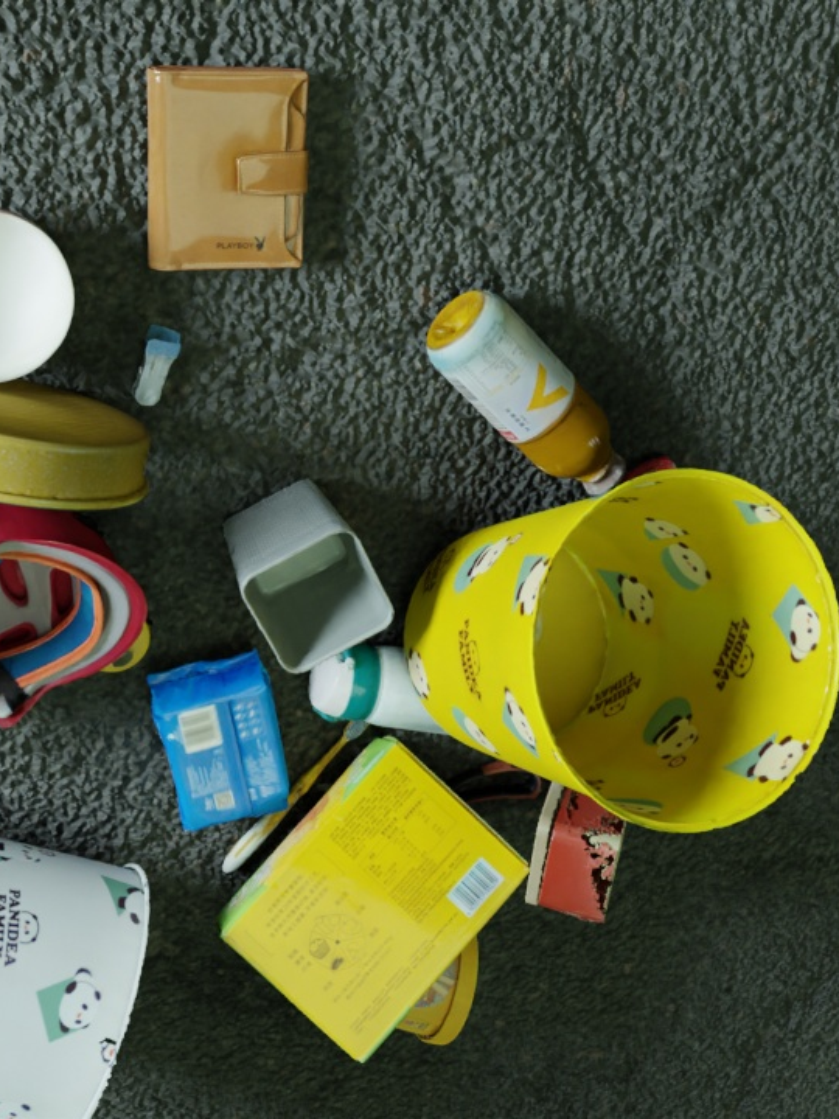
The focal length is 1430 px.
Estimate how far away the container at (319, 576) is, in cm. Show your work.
Endpoints: (262, 499), (345, 650)
Physical size ~ 12.6 cm
Size in pixels = sqrt((345 - 262)**2 + (650 - 499)**2) = 172 px
Depth = focal length * physical size / size in pixels = 1430 * 12.6 / 172 = 104.8 cm
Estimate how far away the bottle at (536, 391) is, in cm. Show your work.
Endpoints: (444, 305), (614, 486)
Physical size ~ 18.3 cm
Size in pixels = sqrt((614 - 444)**2 + (486 - 305)**2) = 248 px
Depth = focal length * physical size / size in pixels = 1430 * 18.3 / 248 = 105.5 cm
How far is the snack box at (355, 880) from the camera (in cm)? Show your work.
Endpoints: (478, 814), (298, 1009)
Physical size ~ 21.6 cm
Size in pixels = sqrt((478 - 298)**2 + (1009 - 814)**2) = 265 px
Depth = focal length * physical size / size in pixels = 1430 * 21.6 / 265 = 116.6 cm
